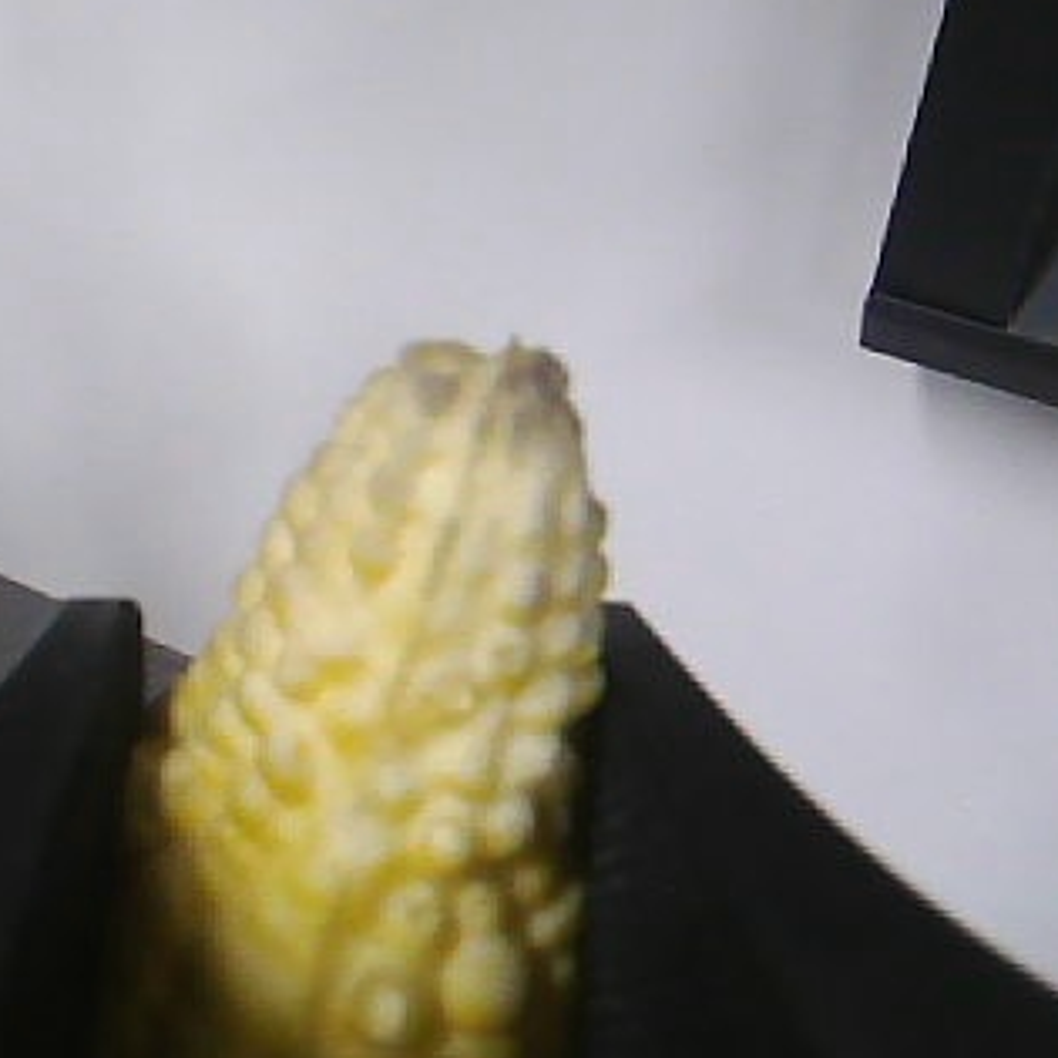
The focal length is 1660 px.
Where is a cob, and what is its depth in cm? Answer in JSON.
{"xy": [340, 972], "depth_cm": 8.6}
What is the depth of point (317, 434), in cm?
68.8
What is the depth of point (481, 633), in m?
0.094
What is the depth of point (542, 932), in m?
0.076
